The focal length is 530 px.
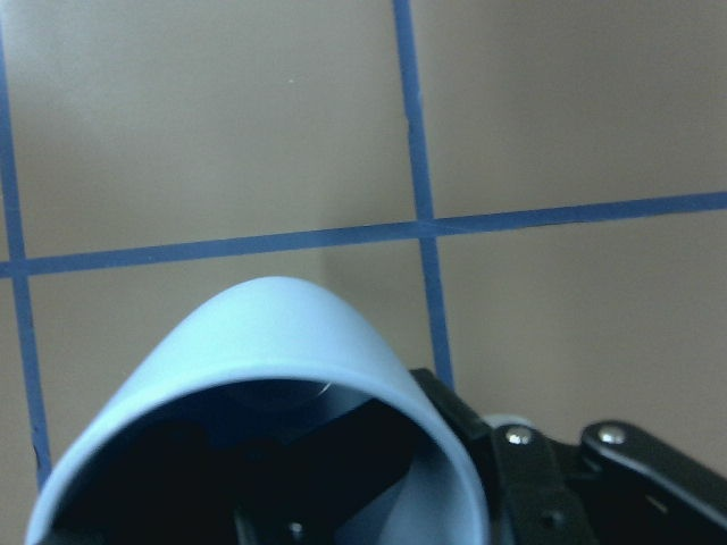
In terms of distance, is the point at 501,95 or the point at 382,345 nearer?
the point at 382,345

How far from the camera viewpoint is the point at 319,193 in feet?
1.00

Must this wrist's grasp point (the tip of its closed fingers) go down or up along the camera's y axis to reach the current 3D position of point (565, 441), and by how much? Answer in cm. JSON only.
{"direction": "down", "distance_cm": 5.8}

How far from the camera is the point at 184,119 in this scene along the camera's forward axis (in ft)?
1.00

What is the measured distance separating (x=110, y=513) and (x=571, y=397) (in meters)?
0.27

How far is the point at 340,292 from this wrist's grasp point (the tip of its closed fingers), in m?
0.15

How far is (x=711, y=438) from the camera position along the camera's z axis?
299 mm

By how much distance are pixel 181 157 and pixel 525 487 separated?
10.91 inches

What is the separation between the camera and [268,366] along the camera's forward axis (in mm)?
112

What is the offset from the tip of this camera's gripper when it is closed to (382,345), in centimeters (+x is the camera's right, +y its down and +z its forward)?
(-0.8, -1.3, 2.3)

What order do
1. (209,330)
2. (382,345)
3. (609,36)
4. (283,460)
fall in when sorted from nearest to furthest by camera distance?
(283,460) → (209,330) → (382,345) → (609,36)

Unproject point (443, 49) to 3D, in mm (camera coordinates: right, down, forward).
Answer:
(40, -125, 300)

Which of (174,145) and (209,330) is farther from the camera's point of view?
(174,145)

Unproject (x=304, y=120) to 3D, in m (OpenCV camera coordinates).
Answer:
(-0.039, -0.086, 0.304)

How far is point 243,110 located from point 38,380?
20.0cm

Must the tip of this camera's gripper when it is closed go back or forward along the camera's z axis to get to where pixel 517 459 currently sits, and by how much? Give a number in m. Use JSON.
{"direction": "back", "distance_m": 0.053}

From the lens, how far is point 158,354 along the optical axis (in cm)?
14.2

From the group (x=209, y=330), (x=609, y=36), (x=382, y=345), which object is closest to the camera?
(x=209, y=330)

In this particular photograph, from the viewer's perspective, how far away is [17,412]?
314 millimetres

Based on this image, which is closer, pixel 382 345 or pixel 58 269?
pixel 382 345

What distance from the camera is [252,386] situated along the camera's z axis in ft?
0.72

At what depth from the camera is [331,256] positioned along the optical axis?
30.5cm

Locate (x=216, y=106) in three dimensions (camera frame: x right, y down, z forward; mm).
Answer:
(-90, -95, 306)

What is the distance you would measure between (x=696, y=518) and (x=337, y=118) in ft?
0.86

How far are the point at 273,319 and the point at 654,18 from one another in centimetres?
28.3

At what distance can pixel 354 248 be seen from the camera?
30.4 cm

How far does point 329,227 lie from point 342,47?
0.10 m
